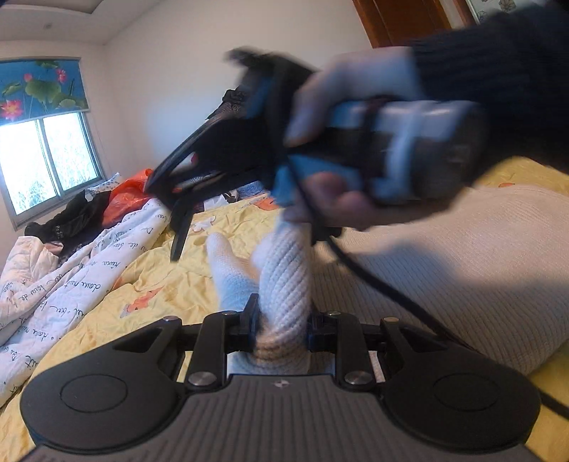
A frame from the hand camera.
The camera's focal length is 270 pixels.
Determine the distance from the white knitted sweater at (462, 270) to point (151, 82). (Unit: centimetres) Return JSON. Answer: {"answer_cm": 292.9}
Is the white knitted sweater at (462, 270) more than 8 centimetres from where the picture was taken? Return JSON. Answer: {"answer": true}
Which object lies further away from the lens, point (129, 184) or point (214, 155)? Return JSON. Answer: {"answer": "point (129, 184)"}
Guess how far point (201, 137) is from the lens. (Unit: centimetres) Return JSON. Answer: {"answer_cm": 14.3}
